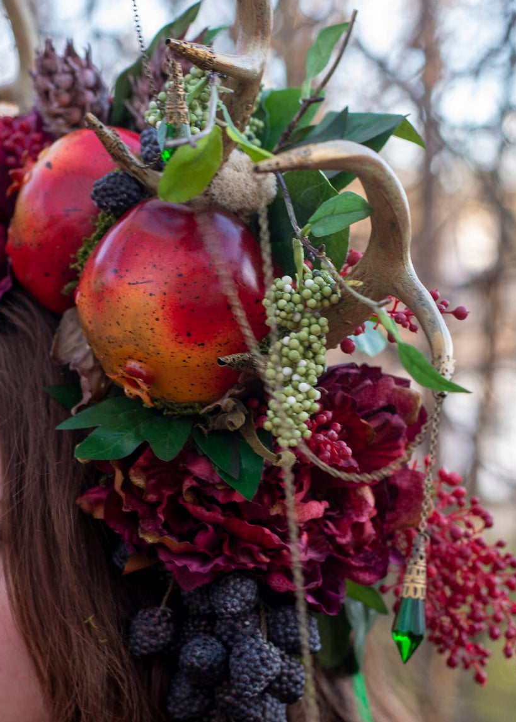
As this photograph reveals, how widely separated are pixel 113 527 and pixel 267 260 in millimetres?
422

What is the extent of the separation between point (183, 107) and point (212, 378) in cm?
30

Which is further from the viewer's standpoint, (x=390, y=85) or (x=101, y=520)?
(x=390, y=85)

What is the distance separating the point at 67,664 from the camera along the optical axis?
113 cm

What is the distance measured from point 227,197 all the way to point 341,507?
0.39 meters

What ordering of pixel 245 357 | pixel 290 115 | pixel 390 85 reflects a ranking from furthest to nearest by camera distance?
pixel 390 85
pixel 290 115
pixel 245 357

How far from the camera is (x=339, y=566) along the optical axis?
1.09 meters

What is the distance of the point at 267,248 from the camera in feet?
2.80

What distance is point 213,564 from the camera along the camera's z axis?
1.04 meters

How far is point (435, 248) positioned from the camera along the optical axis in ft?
8.46

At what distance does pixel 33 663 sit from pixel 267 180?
68 centimetres

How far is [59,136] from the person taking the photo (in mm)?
1239

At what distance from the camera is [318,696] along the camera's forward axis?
127 cm

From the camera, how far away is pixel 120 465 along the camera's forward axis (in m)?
1.08

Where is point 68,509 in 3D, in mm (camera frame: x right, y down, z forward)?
(-245, 193, 1144)

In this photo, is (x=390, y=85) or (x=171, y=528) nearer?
(x=171, y=528)

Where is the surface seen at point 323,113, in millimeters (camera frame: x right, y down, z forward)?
(169, -647, 2369)

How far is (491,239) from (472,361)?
1.55ft

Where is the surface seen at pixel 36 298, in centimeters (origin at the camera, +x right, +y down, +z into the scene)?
(-31, -9, 124)

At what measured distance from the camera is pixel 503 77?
7.00 ft

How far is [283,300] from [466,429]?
5.73 ft

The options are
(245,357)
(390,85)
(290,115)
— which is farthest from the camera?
(390,85)

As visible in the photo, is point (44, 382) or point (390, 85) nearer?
point (44, 382)
